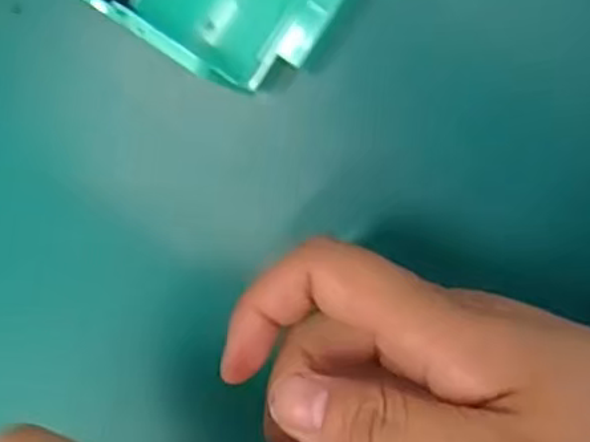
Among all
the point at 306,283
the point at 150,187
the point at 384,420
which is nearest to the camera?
the point at 384,420

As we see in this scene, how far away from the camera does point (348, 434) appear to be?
0.202 meters

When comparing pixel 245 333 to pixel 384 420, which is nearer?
pixel 384 420

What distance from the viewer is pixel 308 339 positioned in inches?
9.59

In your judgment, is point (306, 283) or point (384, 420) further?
point (306, 283)

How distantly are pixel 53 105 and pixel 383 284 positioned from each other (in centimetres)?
18.9

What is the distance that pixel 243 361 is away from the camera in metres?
0.229

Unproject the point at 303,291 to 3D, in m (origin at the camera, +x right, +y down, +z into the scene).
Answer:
(0.003, 0.019, 0.225)

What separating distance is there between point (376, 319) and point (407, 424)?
0.092 feet

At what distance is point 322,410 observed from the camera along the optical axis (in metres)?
0.206

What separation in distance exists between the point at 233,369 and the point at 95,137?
0.158 meters

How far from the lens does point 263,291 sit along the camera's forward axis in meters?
0.229

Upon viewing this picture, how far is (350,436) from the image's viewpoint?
0.202m

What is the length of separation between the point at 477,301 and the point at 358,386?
0.039m

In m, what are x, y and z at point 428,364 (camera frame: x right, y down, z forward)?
(0.034, 0.036, 0.204)

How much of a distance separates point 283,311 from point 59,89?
165 millimetres

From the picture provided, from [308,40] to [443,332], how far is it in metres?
0.109

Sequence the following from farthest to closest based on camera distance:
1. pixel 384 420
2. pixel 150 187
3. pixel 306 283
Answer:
pixel 150 187 → pixel 306 283 → pixel 384 420

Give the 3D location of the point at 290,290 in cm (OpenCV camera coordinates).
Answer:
(-0.1, 1.9, 22.6)

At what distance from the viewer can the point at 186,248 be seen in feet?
1.233

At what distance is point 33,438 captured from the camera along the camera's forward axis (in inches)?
8.69

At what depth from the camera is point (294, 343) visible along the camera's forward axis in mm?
244
